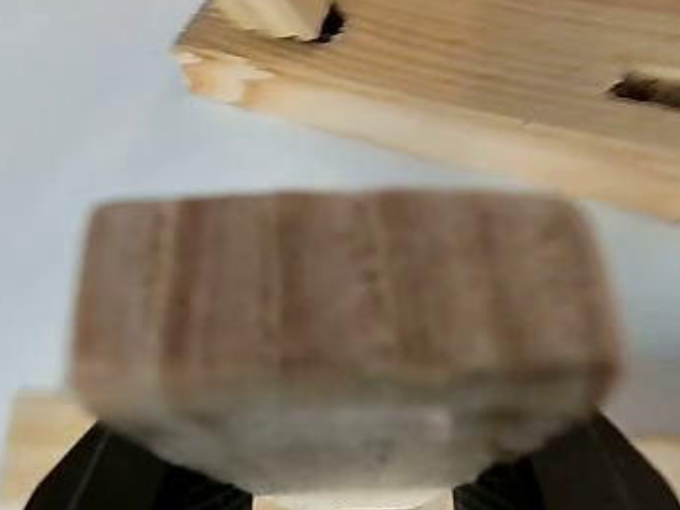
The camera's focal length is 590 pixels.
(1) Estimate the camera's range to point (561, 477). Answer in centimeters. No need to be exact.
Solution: 6 centimeters
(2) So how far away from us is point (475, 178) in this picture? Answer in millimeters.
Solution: 196 millimeters
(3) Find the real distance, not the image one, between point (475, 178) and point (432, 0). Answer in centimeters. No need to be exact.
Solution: 6 centimeters
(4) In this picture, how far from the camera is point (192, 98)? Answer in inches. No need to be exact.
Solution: 10 inches
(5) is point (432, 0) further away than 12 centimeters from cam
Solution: Yes
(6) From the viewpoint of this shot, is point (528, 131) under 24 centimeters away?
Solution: Yes
